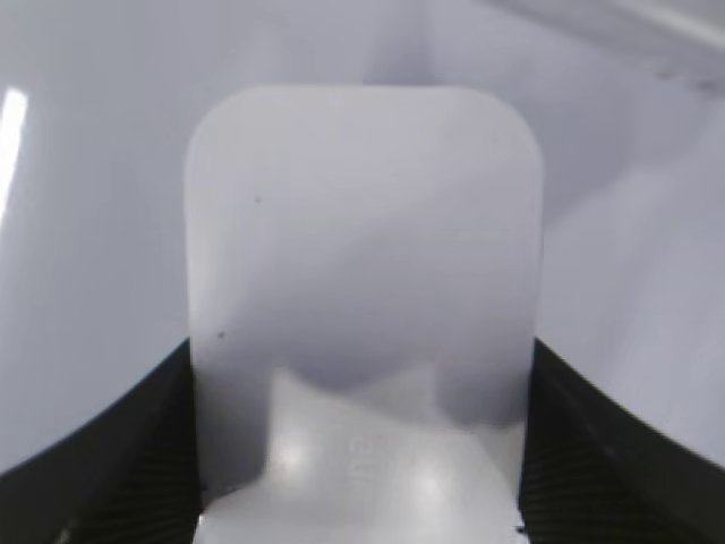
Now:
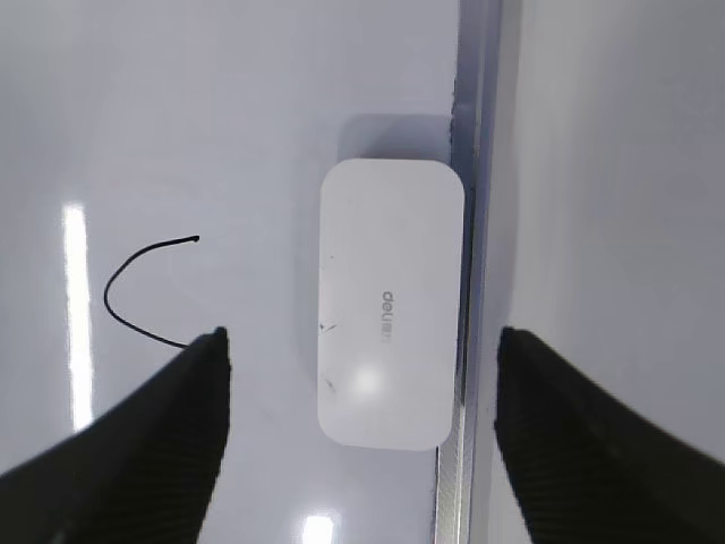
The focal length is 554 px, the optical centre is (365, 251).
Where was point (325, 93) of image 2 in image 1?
out of view
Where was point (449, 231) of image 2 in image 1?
out of view
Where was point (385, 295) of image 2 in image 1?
out of view
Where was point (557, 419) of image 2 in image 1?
on the gripper
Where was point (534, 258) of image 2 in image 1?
out of view
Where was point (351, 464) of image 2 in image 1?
out of view
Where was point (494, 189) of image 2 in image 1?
out of view
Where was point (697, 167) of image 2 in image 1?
out of view
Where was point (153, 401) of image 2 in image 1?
on the gripper
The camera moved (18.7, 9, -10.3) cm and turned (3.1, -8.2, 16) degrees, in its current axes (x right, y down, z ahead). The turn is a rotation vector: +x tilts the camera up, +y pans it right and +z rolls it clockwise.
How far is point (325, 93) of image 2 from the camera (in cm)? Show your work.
Match in image 1: out of view, so can't triangulate
Depth ≈ 25.4 cm
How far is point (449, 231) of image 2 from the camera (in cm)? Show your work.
Match in image 1: out of view, so can't triangulate
Depth ≈ 23.0 cm
